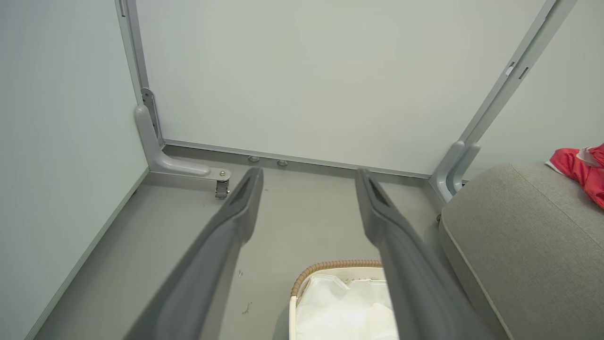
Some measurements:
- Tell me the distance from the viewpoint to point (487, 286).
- Looks like 46.7 centimeters.
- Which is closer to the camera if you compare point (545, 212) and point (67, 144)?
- That's point (67, 144).
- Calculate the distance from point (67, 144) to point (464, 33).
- About 86.4 centimeters.
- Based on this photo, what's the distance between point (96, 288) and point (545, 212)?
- Roughly 88.5 centimeters.
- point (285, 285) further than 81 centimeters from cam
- No.
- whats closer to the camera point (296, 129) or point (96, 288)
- Point (96, 288), I think.
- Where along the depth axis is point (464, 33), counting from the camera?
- Approximately 56.8 centimeters.
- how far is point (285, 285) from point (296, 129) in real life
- About 43.0 centimeters apart.
